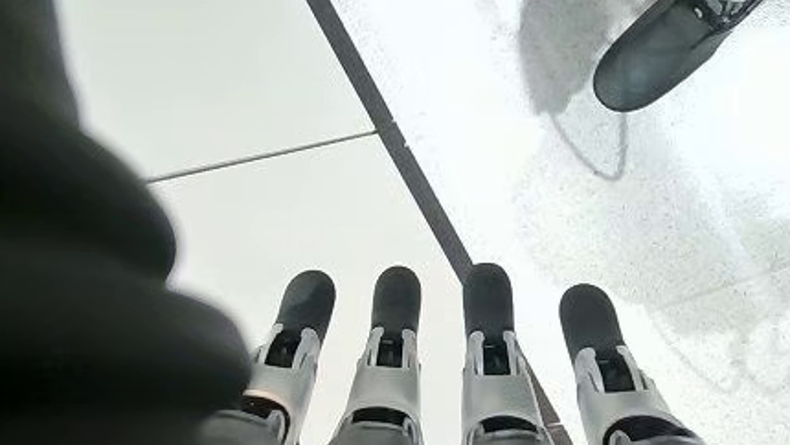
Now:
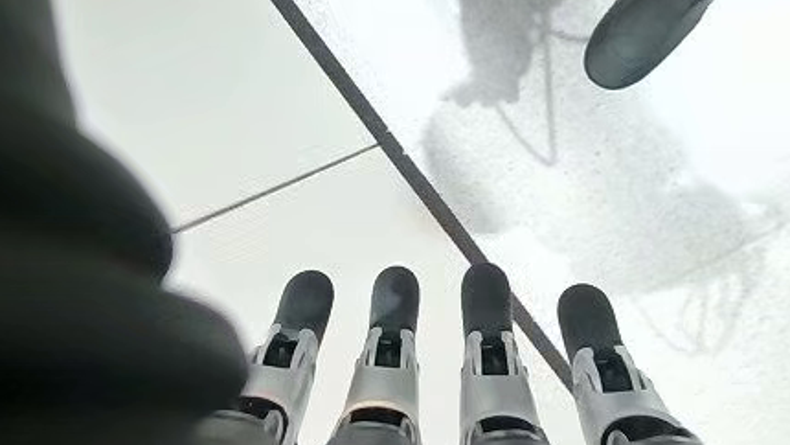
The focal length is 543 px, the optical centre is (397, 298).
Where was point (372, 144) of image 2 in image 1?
[370, 130]
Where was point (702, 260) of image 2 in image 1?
[683, 294]
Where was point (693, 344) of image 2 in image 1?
[663, 377]
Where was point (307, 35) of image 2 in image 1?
[325, 14]
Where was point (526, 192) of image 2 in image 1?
[520, 201]
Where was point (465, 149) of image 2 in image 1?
[466, 150]
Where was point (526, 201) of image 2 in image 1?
[519, 210]
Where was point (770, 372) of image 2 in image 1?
[735, 416]
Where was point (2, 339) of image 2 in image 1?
on the gripper
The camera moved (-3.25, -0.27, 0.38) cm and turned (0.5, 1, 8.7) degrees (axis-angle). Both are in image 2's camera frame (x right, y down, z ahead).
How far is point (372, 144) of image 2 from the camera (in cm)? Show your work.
Match in image 1: (370, 130)
Lens distortion: small
Corrected for the turn = (370, 130) rotated by (-0.5, -1, -8.7) degrees = (336, 142)
Disparity in x = 336 − 372 = -36 px
Pixels from centre = 336 − 397 = -61 px
Depth = (focal length × move right − pixels from centre × move ahead) ÷ disparity = (543 × (-3.25) − (-61) × 0.38) ÷ (-36) = (-1764.75 − (-23.18)) ÷ (-36) = -1741.57 ÷ (-36) = 48.4 cm
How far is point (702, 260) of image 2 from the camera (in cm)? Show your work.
Match in image 1: (683, 294)
Lens distortion: small
Corrected for the turn = (683, 294) rotated by (-0.5, -1, -8.7) degrees = (667, 257)
Disparity in x = 667 − 702 = -35 px
Pixels from centre = 667 − 397 = 270 px
Depth = (focal length × move right − pixels from centre × move ahead) ÷ disparity = (543 × (-3.25) − 270 × 0.38) ÷ (-35) = (-1764.75 − 102.6) ÷ (-35) = -1867.35 ÷ (-35) = 53.4 cm
